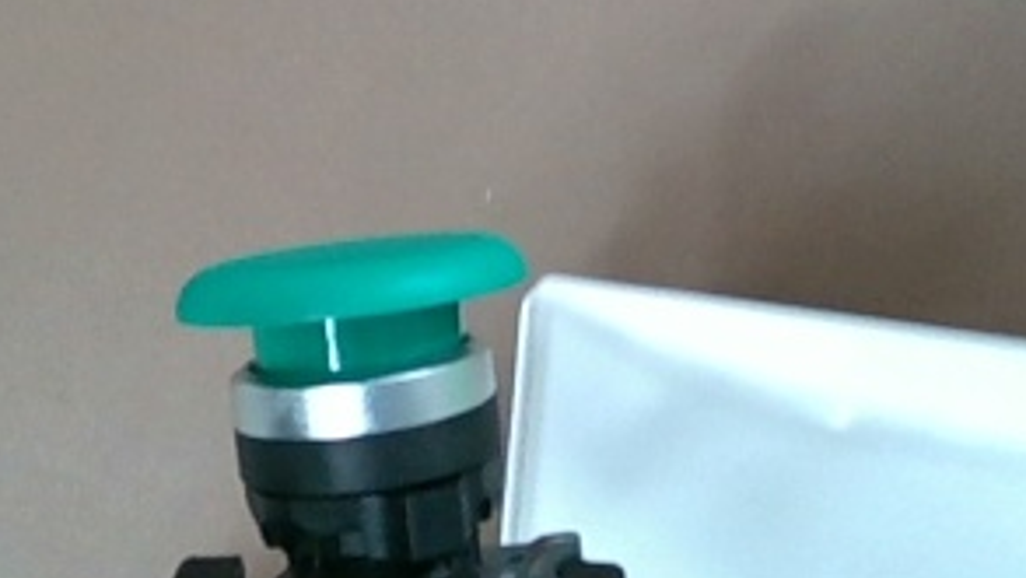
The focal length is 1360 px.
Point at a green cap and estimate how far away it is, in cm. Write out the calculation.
Location: (351, 306)
Edges: (228, 329), (509, 286)
Size in the image = √((509 − 228)² + (329 − 286)²) = 284 px
Real size ≈ 3.1 cm
Depth = focal length × real size ÷ size in the image = 1360 × 3.1 ÷ 284 = 14.8 cm
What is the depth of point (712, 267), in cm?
39.2
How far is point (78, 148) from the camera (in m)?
0.42
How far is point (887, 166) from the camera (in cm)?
37.6
